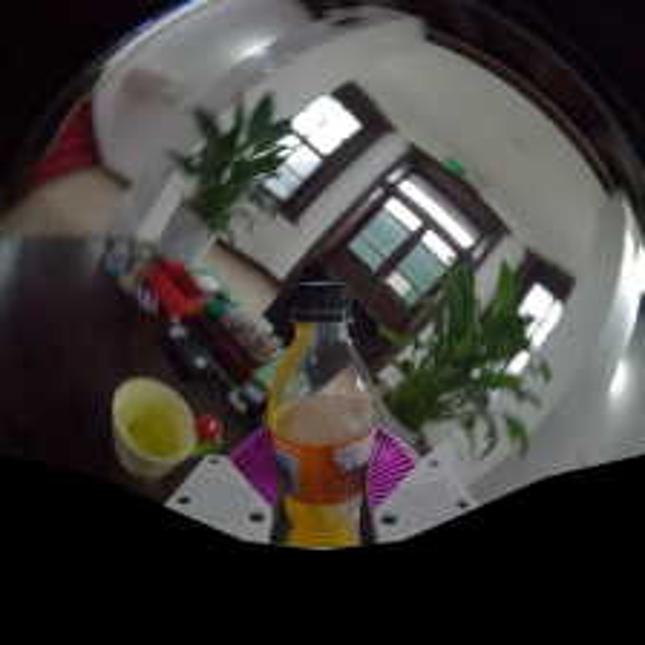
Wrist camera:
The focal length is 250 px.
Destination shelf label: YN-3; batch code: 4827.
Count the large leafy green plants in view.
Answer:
Two.
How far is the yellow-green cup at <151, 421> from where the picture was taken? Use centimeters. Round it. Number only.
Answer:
23
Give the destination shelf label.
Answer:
The destination shelf label is YN-3.
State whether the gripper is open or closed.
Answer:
Open, around a bottle.
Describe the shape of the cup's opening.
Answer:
The cup's opening is round.
